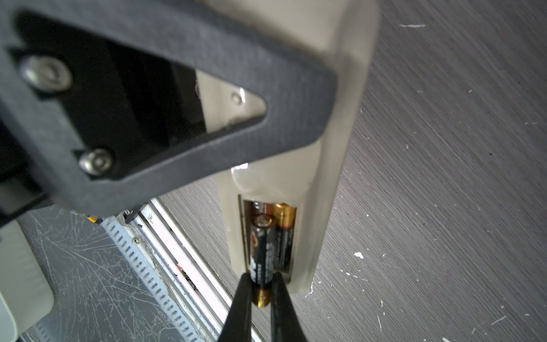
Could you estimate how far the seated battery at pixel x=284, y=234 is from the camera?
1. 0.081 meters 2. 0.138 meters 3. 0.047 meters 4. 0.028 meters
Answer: 1
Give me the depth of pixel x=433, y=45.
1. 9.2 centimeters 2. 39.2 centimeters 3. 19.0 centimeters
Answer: 3
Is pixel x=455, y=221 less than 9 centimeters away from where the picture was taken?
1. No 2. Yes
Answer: 1
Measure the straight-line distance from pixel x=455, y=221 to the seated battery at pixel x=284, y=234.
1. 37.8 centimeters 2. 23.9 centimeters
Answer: 2
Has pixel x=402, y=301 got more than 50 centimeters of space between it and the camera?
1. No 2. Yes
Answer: 1
